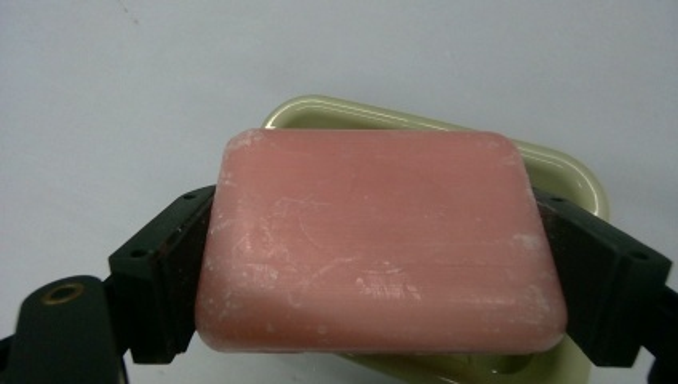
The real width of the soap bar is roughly 5.1 cm.
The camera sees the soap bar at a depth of 7.0 cm.
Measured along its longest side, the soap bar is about 7.2 cm.
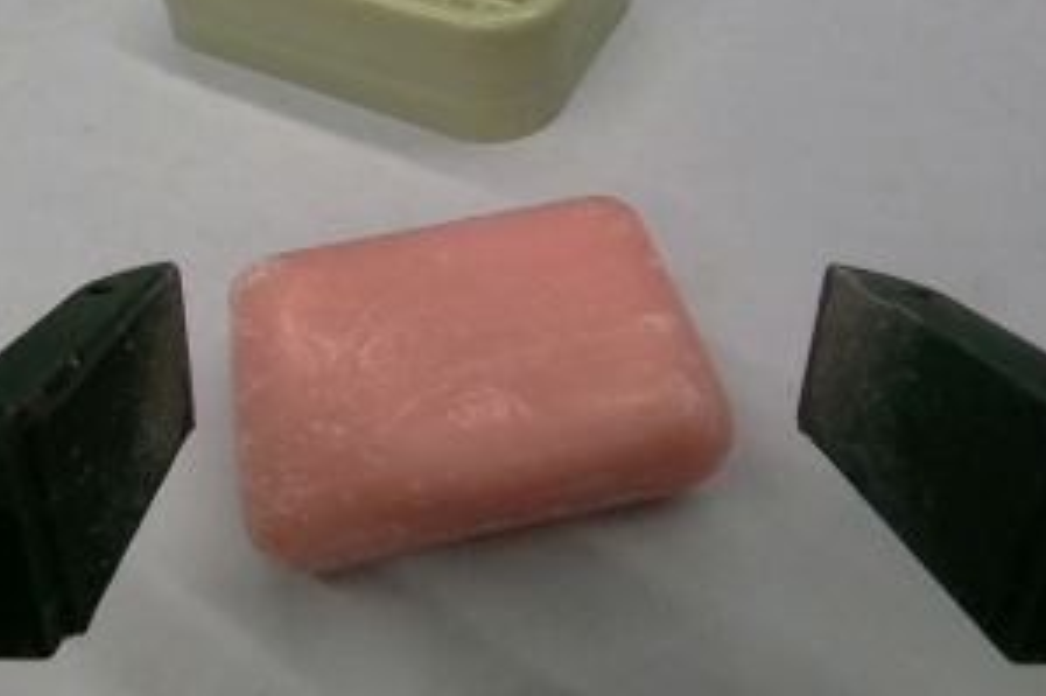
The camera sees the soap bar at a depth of 11.8 cm.
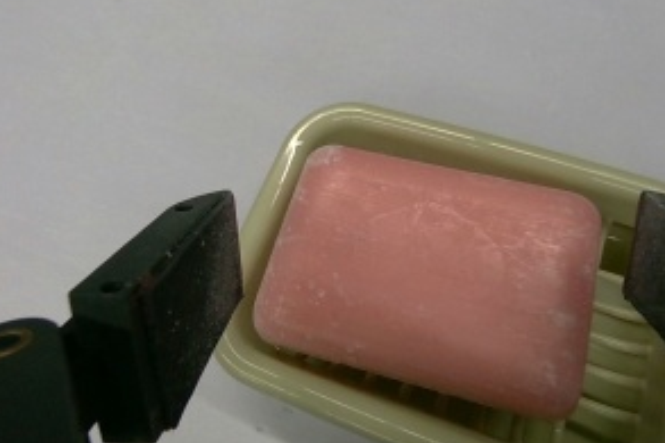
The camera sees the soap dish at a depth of 11.8 cm.
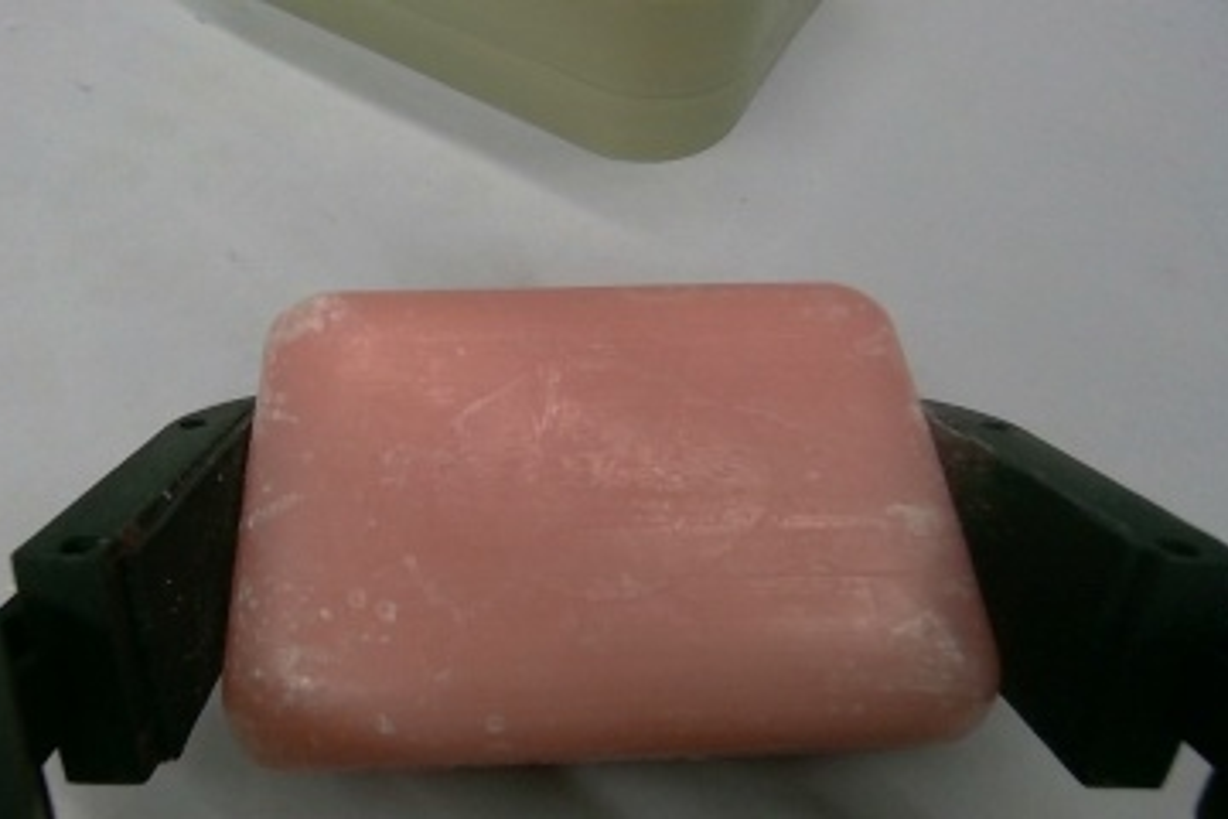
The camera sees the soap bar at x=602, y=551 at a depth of 7.0 cm.
